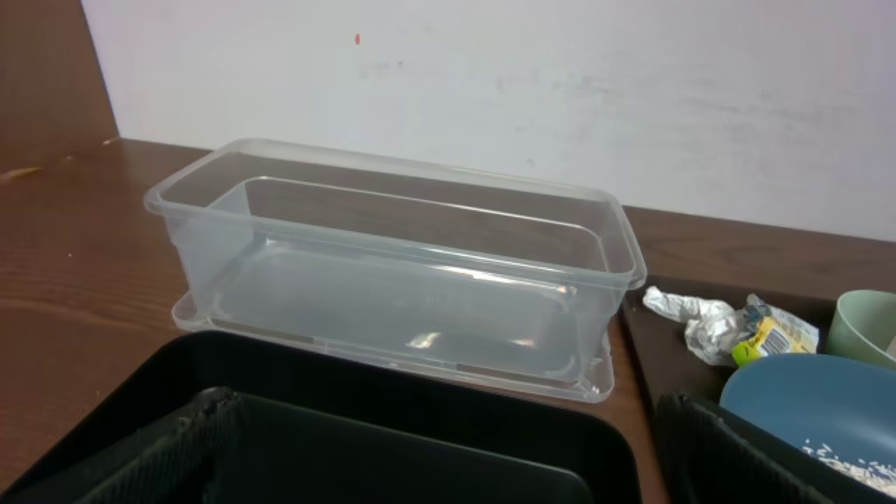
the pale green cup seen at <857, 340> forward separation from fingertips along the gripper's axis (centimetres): 19.0
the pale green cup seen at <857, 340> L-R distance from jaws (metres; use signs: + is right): 0.289
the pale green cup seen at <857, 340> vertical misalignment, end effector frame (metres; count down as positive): 0.125
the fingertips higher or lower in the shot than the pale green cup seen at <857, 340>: lower
